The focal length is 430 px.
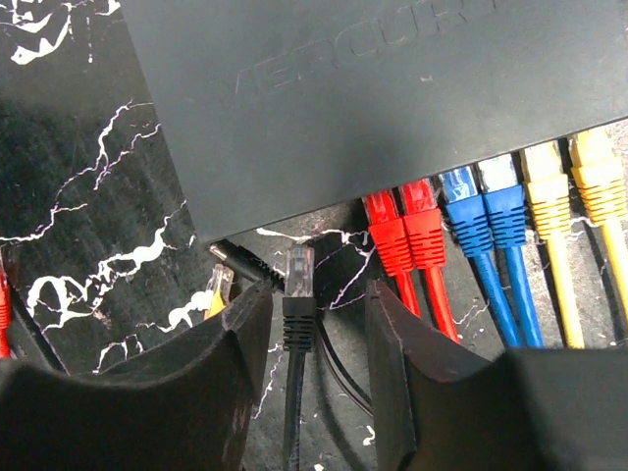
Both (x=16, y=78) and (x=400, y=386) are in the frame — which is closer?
(x=400, y=386)

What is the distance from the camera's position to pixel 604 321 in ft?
0.525

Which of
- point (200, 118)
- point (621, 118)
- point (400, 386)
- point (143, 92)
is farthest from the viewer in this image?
point (143, 92)

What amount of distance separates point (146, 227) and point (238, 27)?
10.0 centimetres

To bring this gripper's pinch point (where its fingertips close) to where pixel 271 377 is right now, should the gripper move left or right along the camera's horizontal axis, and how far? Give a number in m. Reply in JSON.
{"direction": "left", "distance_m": 0.021}

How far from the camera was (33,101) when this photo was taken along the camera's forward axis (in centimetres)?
20.5

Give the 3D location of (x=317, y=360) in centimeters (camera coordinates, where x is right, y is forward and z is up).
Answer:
(0.2, 19.2, -5.7)

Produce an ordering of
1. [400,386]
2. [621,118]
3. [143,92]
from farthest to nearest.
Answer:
[143,92], [621,118], [400,386]

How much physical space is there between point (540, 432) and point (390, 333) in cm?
6.4

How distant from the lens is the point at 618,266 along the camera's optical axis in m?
0.145

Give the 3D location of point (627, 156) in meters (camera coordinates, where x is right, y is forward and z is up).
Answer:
(0.116, 0.149, 0.029)

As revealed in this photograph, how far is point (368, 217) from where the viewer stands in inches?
6.36

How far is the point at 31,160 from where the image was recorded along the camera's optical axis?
0.691 feet

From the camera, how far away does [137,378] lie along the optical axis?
0.067 meters

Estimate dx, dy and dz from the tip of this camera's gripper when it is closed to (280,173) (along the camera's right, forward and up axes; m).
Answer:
(-0.013, 0.007, 0.042)

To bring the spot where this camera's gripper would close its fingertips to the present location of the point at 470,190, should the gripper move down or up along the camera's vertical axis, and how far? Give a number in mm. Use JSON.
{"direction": "up", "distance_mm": 35}

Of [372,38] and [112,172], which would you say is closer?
[372,38]

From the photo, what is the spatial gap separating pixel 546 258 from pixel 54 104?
226 millimetres

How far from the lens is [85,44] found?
0.194m

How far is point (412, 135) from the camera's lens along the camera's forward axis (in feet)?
0.469

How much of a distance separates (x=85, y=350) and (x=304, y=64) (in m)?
0.179

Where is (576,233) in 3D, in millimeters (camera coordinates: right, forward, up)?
(101, 158, 1)

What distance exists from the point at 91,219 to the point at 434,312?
0.163 meters

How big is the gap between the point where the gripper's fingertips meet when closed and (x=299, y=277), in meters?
0.033

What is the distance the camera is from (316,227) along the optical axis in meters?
0.182

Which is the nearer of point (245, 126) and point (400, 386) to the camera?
point (400, 386)

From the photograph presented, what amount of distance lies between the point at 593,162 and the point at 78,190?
0.217 meters
